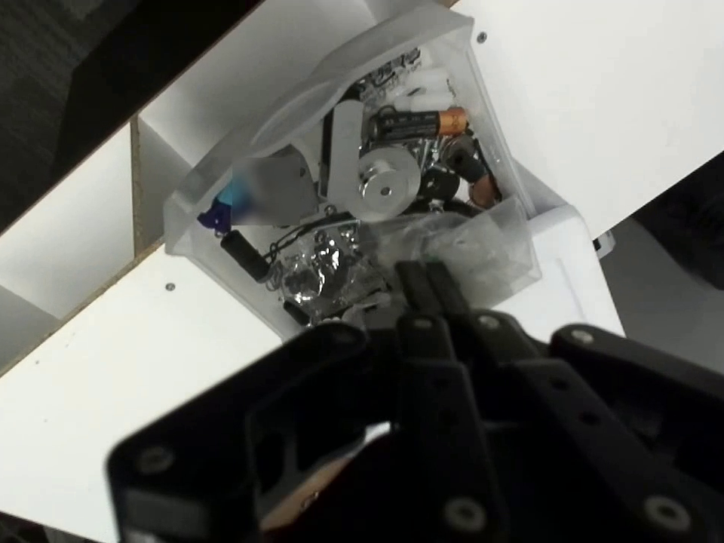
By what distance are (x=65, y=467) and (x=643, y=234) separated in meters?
1.416

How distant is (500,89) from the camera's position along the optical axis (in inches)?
17.00

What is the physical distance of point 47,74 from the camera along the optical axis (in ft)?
3.338

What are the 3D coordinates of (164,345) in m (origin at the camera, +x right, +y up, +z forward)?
(-0.172, -0.064, 0.467)

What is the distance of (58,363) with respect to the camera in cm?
44.2

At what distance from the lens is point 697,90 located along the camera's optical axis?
49.8cm

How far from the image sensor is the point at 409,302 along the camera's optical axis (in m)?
0.144

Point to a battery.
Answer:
[412, 124]

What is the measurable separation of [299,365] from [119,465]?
38 millimetres

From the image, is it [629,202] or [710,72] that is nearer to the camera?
[710,72]

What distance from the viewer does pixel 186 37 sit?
0.698 metres

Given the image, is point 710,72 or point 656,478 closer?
point 656,478

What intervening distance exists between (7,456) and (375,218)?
426mm

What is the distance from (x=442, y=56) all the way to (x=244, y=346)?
32.5 centimetres

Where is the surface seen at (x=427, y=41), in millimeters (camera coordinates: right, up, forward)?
(27, 96, 235)

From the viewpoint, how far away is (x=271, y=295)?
1.033ft

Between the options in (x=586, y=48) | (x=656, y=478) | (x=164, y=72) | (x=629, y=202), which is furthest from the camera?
(x=164, y=72)

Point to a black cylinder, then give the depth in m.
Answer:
(245, 254), 0.296 m

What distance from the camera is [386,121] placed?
273mm
